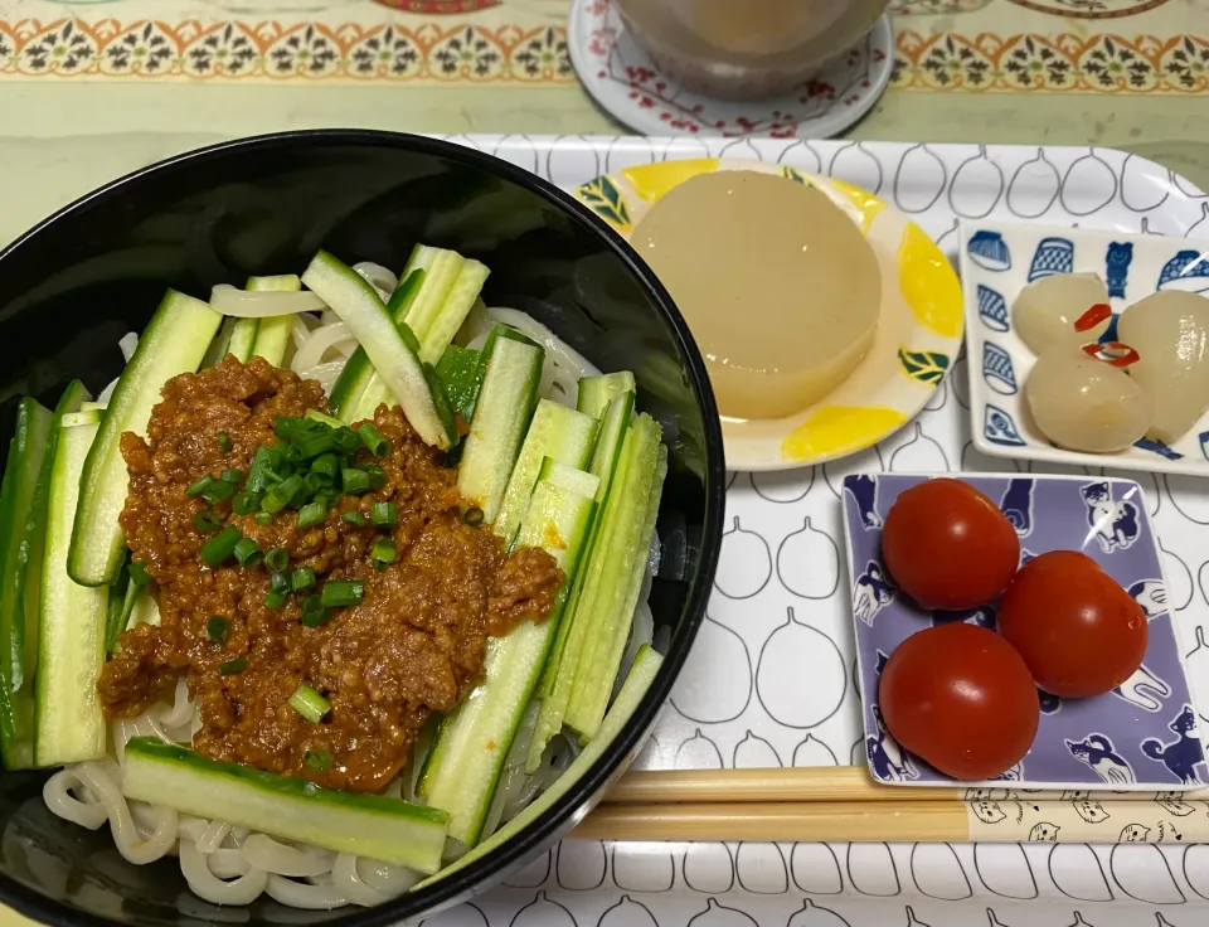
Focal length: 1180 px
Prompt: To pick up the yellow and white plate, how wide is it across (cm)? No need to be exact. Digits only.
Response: 10

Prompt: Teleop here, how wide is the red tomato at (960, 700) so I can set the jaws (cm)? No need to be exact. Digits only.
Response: 4

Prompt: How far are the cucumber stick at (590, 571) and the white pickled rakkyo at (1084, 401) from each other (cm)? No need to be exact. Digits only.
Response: 15

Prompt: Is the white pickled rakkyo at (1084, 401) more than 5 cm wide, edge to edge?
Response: No.

